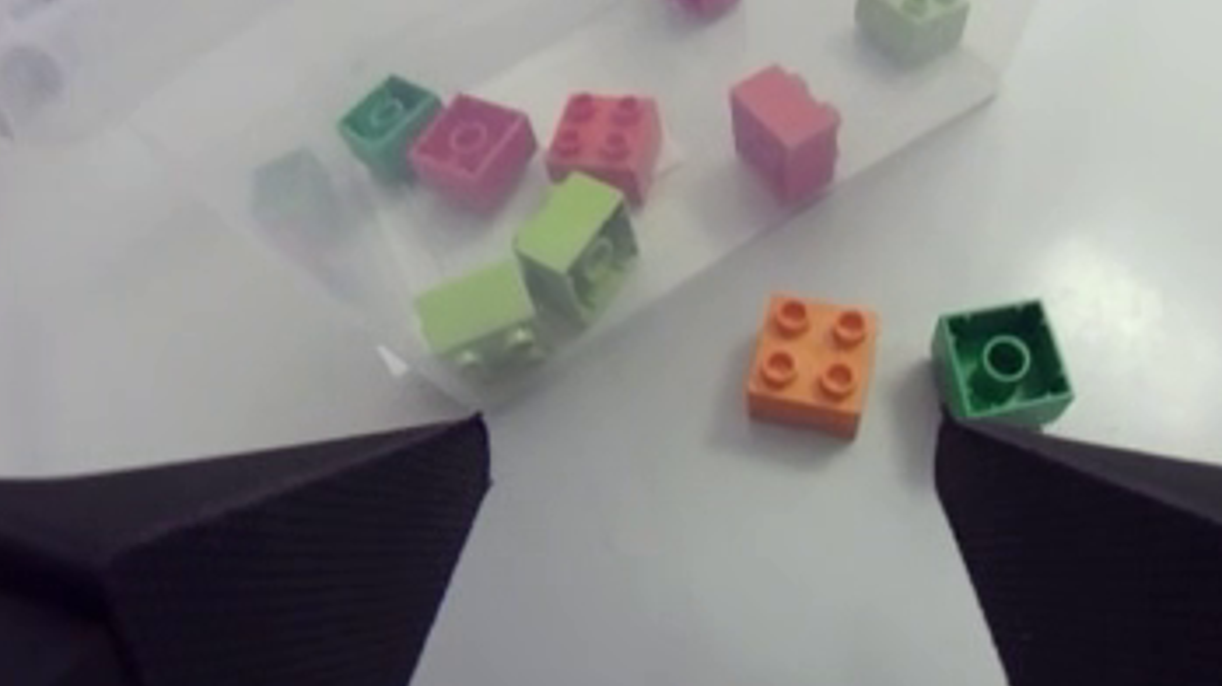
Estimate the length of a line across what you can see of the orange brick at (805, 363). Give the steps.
Actual span: about 3.1 cm
Endpoints: (755, 353), (868, 376)
Apparent span = sqrt((868 - 755)^2 + (376 - 353)^2) = 115 px
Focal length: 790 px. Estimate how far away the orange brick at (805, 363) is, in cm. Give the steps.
Depth = focal length * actual span / apparent span = 790 * 3.1 / 115 = 21.3 cm
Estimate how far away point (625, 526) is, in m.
0.207
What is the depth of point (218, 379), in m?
0.243
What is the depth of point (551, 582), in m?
0.199
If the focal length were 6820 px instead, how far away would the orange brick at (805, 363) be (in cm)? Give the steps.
Depth = focal length * actual span / apparent span = 6820 * 3.1 / 115 = 183.8 cm
